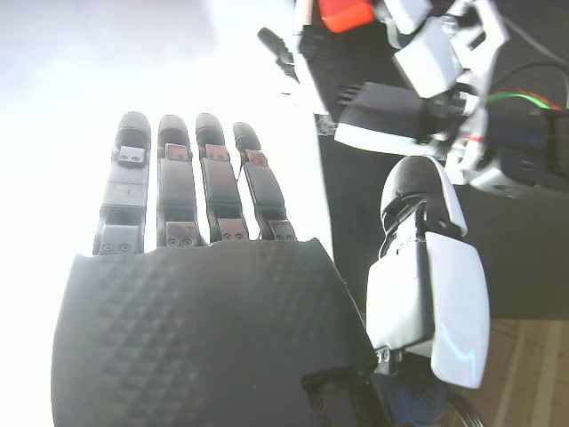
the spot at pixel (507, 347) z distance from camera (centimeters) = 167.5
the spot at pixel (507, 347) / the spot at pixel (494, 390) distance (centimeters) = 31.0
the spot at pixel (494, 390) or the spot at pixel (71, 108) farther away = spot at pixel (494, 390)
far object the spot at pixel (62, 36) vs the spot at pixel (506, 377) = spot at pixel (506, 377)
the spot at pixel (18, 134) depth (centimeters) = 28.9
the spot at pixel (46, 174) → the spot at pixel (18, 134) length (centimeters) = 4.9
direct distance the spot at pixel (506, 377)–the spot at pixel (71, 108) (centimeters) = 219.3
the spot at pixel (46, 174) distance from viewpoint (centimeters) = 31.3
